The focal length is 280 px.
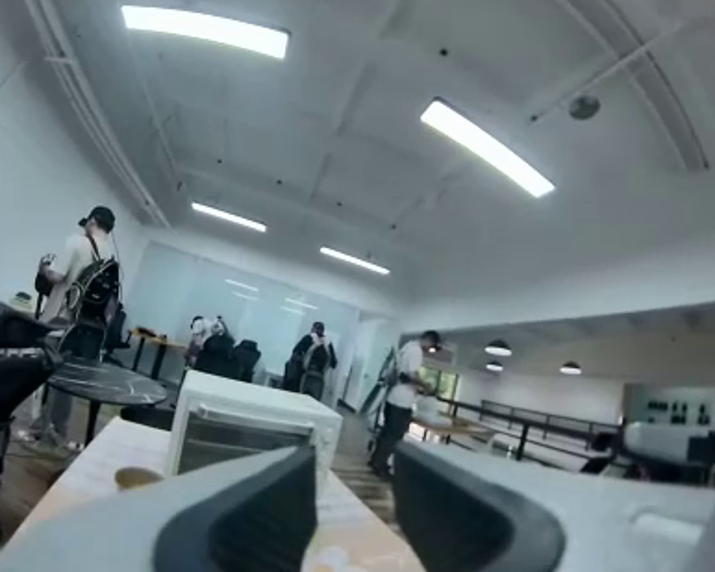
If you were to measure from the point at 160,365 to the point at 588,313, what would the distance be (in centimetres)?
564.5

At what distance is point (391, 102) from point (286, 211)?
2.94 m

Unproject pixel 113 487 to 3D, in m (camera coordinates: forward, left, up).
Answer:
(0.379, 0.509, -0.417)

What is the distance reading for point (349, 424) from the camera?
4848 millimetres

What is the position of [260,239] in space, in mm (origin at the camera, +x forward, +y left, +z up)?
(5039, 1808, 885)

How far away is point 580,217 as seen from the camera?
2886 mm

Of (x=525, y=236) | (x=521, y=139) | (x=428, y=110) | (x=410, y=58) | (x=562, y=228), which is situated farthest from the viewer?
(x=525, y=236)

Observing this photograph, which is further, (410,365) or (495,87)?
(410,365)

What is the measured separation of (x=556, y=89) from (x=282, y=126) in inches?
114.78

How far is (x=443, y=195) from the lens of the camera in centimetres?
380.4

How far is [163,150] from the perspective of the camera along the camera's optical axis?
3.52 metres

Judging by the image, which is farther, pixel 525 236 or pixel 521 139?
pixel 525 236

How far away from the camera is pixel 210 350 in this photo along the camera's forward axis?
6.032 feet

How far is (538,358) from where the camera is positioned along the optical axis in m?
6.26

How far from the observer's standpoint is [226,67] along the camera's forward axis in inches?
92.82

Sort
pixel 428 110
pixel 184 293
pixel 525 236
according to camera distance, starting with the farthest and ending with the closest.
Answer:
pixel 184 293
pixel 525 236
pixel 428 110

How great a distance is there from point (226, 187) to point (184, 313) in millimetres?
2338

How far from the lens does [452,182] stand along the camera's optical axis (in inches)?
137.16

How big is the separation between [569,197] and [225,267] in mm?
5334

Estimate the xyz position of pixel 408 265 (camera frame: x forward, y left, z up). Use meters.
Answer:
(6.010, -1.101, 0.445)

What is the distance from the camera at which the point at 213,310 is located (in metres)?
4.47

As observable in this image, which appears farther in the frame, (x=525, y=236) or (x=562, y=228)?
(x=525, y=236)

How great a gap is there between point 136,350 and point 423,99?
5.20 meters
